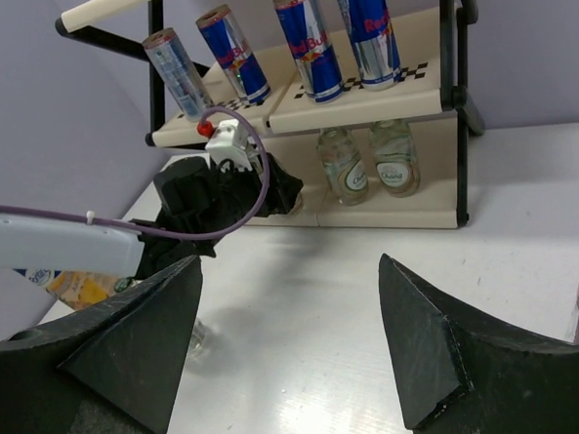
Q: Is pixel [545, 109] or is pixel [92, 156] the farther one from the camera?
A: pixel [92, 156]
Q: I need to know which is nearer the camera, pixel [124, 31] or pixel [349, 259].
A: pixel [349, 259]
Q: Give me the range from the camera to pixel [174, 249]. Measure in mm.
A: 481
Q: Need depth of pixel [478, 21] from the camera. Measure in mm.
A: 565
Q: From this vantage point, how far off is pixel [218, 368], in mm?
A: 568
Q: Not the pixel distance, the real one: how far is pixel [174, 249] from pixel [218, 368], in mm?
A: 206
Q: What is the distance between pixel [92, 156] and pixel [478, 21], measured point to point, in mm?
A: 851
